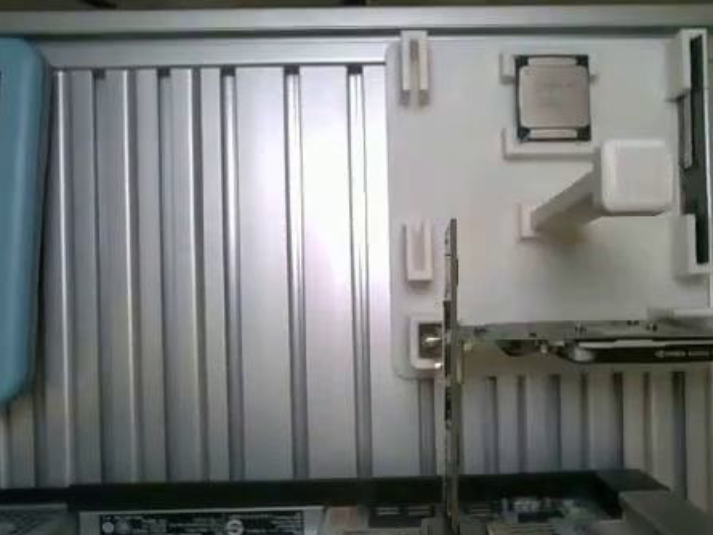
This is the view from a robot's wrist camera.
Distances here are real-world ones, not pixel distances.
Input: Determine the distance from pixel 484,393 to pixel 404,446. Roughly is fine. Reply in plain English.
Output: The distance is about 60 millimetres.
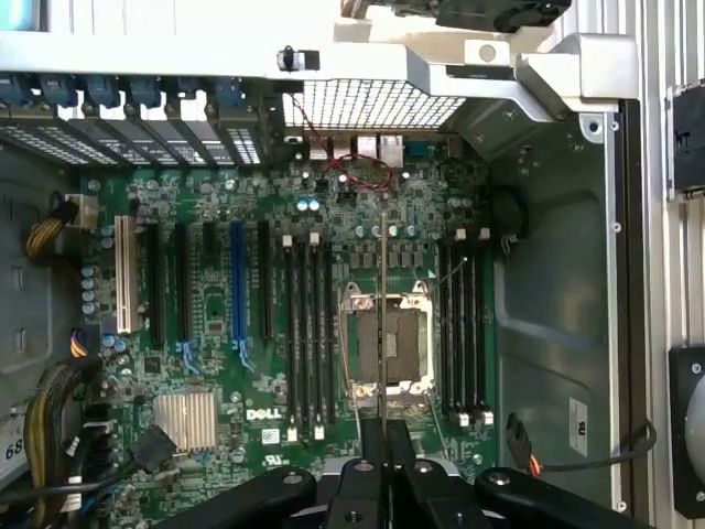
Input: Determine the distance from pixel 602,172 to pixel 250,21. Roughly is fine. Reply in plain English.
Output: The distance is about 298 millimetres.
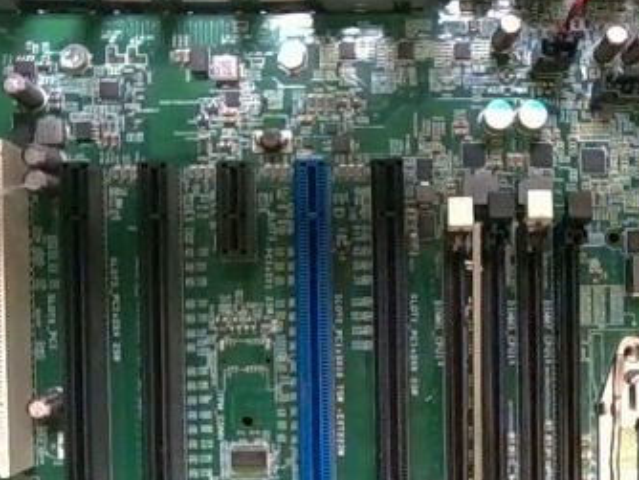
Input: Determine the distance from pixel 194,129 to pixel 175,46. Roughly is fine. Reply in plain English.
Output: The distance is about 23 millimetres.
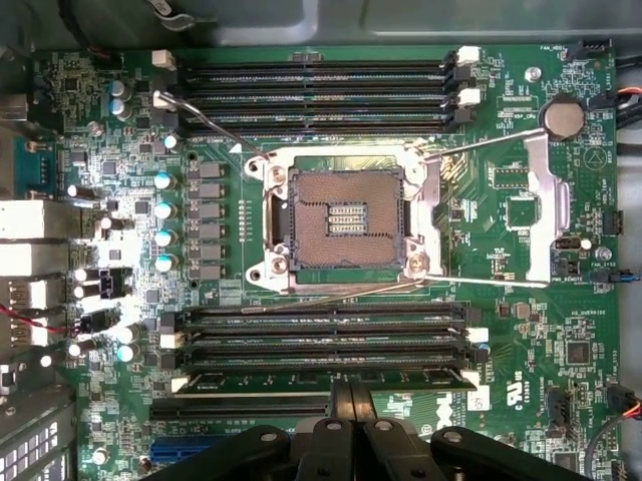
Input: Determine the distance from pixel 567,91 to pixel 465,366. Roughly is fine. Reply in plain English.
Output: The distance is about 154 millimetres.
